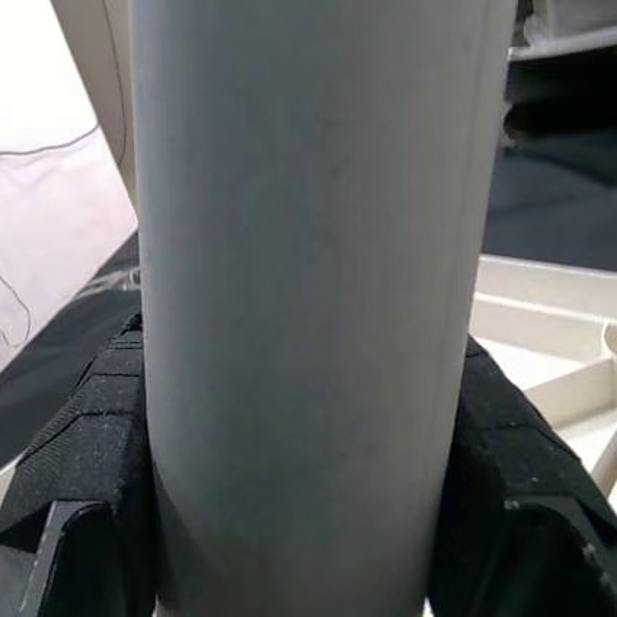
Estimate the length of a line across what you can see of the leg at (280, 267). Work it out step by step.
Actual span: about 3.5 cm
Endpoints: (141, 267), (476, 267)
Span in the image = 476 - 141 = 335 px
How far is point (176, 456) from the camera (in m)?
0.062
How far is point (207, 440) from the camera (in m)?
0.059
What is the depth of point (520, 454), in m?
0.062
